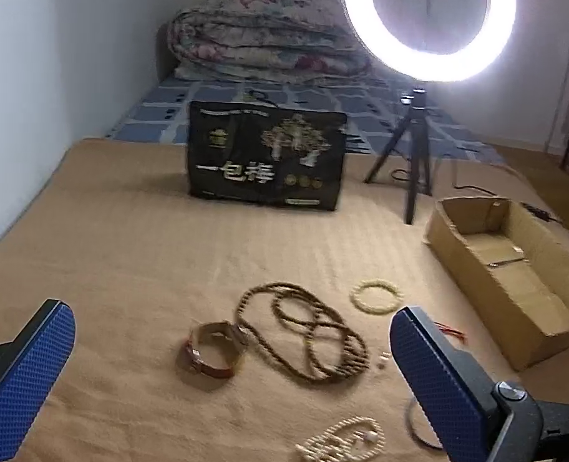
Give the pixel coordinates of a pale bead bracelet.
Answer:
[377,297]

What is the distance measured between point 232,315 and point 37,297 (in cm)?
22.3

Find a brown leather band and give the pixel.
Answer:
(215, 351)

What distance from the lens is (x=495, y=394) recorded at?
2.88 inches

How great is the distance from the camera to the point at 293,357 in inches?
14.15

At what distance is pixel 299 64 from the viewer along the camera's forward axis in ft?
4.026

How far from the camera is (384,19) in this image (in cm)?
47.6

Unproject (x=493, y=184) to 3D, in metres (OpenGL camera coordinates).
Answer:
(0.452, 0.088, -0.734)

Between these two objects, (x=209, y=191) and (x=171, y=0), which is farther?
(x=171, y=0)

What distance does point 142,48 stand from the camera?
995mm

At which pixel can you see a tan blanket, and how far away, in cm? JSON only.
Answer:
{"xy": [134, 265], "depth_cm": 43.5}

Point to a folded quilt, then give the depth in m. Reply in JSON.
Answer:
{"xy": [259, 38], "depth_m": 1.165}

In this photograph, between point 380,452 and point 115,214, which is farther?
point 115,214

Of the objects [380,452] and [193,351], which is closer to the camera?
[380,452]

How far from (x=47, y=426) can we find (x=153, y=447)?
96 millimetres

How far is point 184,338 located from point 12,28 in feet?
1.608

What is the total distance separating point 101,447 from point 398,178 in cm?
63.6

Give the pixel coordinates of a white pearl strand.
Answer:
(343, 443)

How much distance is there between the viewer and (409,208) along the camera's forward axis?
590mm

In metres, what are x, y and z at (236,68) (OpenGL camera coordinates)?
(-0.152, 0.546, -1.208)

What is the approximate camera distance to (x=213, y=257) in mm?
468

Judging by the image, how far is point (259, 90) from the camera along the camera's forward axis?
3.823 feet

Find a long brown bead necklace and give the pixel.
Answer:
[306,334]
